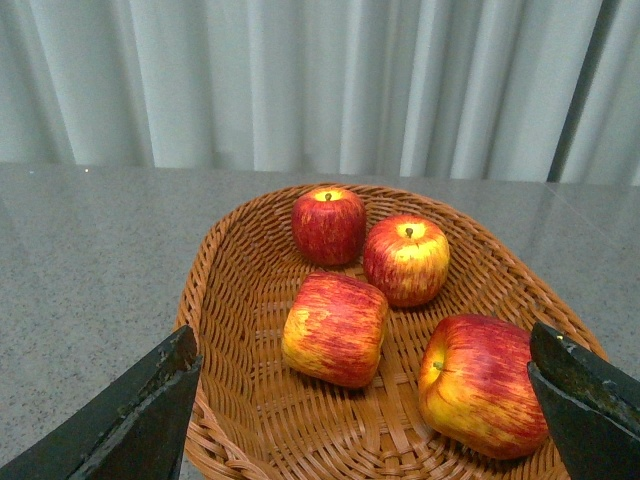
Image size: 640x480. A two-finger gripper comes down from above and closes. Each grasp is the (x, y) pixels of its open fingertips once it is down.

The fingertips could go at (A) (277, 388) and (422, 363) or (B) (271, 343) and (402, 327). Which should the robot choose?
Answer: B

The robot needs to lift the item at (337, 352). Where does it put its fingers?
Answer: [[265, 331], [406, 328]]

